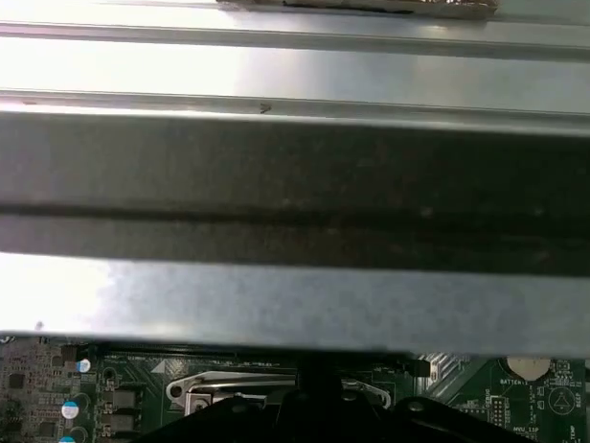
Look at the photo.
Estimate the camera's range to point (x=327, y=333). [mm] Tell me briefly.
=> From where the picture was taken, point (x=327, y=333) is about 99 mm away.
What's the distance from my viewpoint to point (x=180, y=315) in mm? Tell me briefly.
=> Point (x=180, y=315) has a depth from the camera of 99 mm.
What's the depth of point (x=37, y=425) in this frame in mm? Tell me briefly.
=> In this image, the depth of point (x=37, y=425) is roughly 171 mm.
